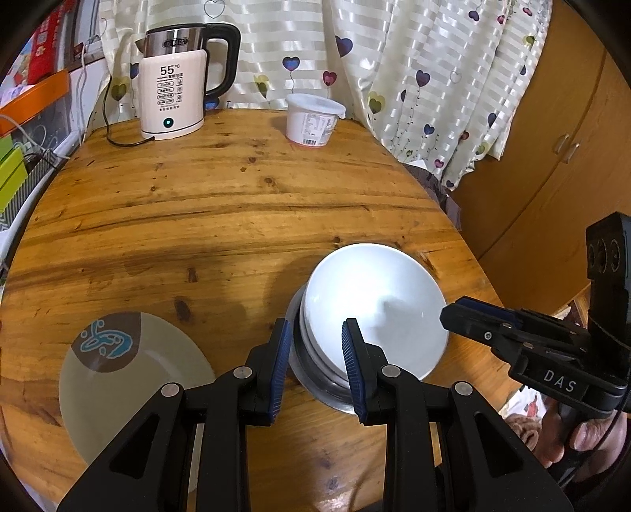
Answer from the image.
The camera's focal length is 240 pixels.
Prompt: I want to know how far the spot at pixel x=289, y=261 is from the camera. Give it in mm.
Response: approximately 263 millimetres

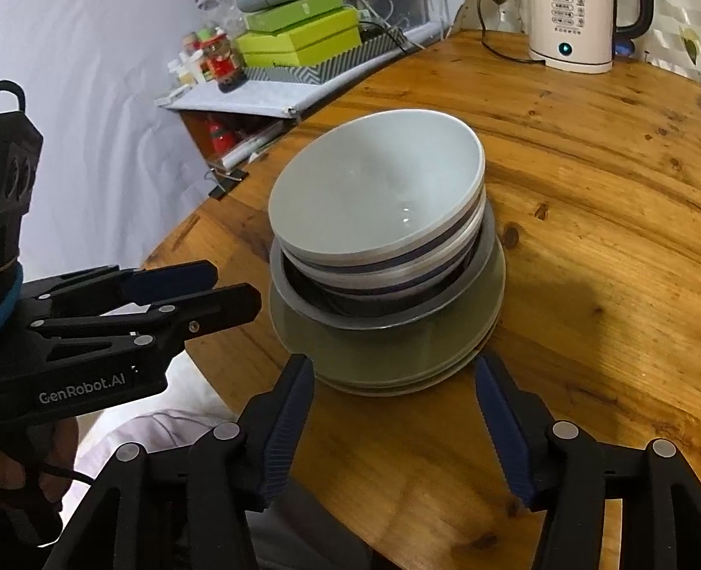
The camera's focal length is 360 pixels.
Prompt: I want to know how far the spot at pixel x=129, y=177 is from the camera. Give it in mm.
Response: approximately 951 millimetres

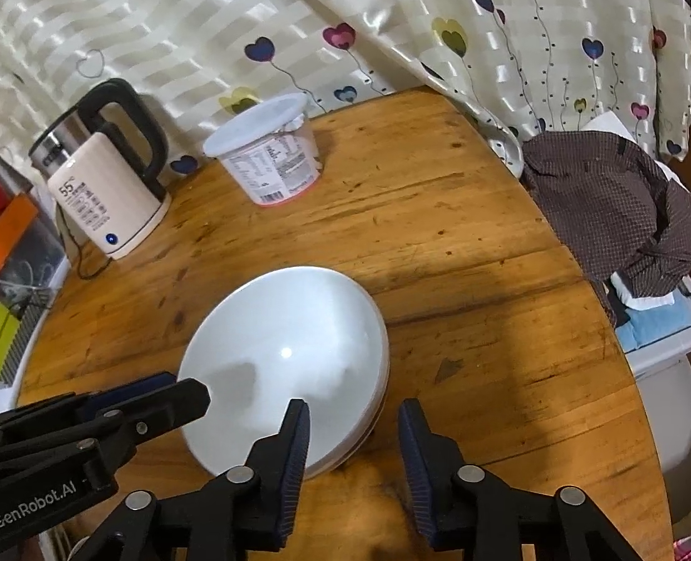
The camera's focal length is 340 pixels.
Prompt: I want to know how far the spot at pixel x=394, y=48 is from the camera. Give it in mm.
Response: approximately 371 millimetres

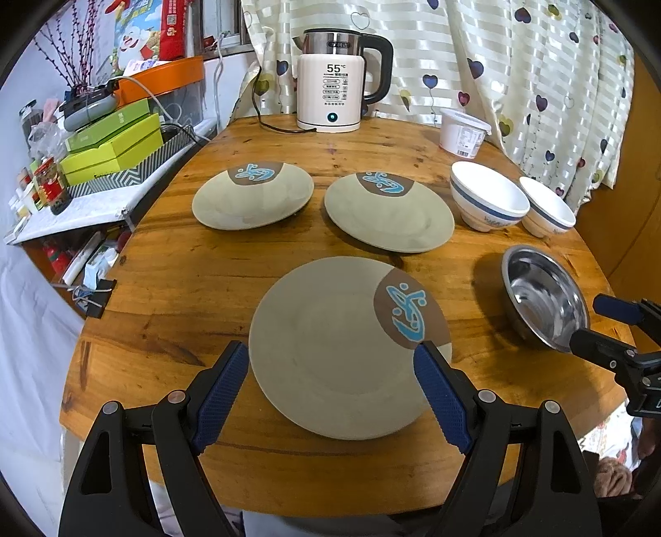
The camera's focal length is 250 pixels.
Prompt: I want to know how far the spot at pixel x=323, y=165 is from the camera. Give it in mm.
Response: approximately 366 millimetres

